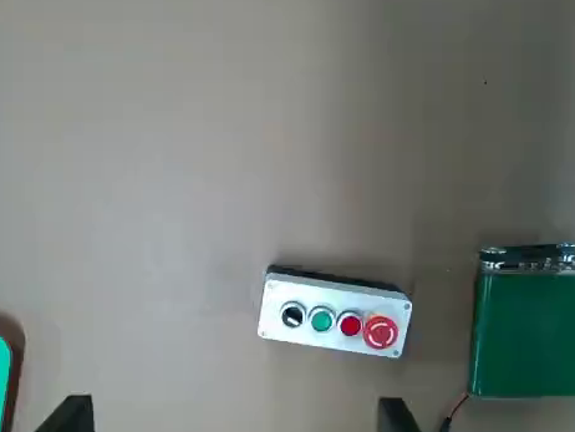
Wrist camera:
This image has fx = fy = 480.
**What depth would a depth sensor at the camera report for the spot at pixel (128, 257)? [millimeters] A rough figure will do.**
601 millimeters

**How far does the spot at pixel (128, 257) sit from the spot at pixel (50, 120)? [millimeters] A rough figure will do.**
189 millimeters

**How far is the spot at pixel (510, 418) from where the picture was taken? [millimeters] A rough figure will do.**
650 millimeters

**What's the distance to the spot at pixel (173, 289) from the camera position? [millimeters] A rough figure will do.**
609 millimeters

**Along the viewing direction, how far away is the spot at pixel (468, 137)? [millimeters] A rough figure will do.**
594 millimeters

